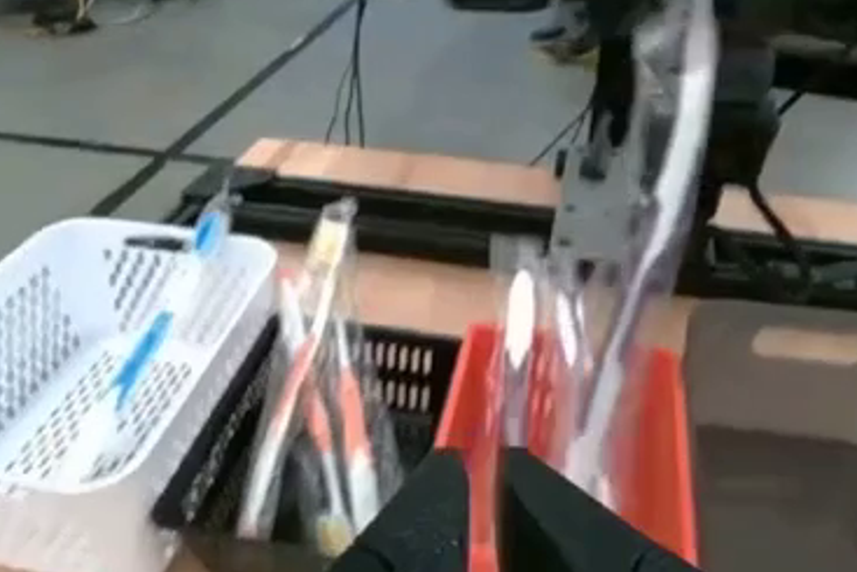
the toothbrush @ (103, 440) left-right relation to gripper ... left
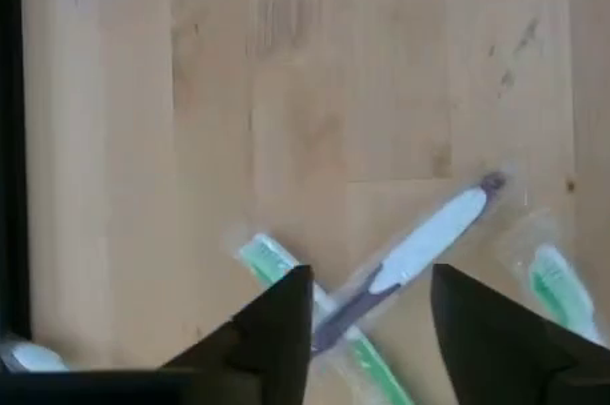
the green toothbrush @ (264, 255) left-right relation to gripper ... left
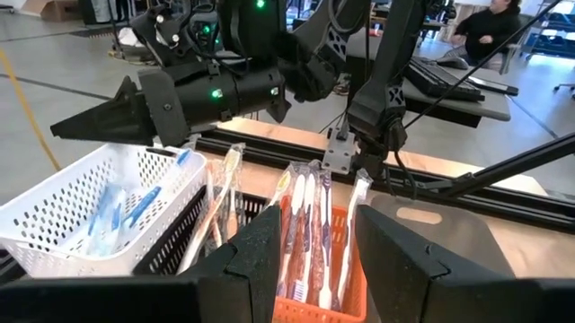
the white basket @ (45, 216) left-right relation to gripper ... left
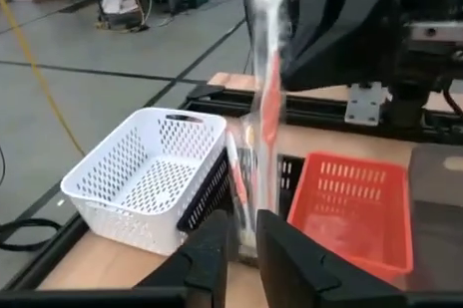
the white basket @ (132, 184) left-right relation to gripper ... left
